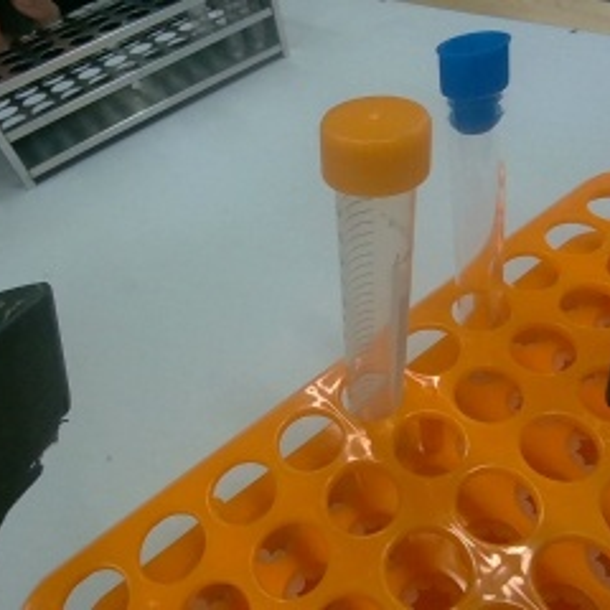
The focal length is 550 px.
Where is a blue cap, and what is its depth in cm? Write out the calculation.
Position in the image: (474, 69)
Endpoints: (474, 34), (474, 133)
Apparent size = 133 - 34 = 99 px
Real size ≈ 2.2 cm
Depth = focal length · real size / apparent size = 550 · 2.2 / 99 = 12.2 cm
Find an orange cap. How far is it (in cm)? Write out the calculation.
Position in the image: (374, 128)
Endpoints: (321, 146), (430, 146)
Apparent size = 430 - 321 = 109 px
Real size ≈ 2.0 cm
Depth = focal length · real size / apparent size = 550 · 2.0 / 109 = 10.1 cm
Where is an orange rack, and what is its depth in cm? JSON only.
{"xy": [494, 501], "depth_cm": 13.3}
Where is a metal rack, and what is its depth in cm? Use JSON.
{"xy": [97, 72], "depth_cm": 41.0}
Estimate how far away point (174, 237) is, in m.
0.32
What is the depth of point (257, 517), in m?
0.14
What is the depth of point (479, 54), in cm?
12.1
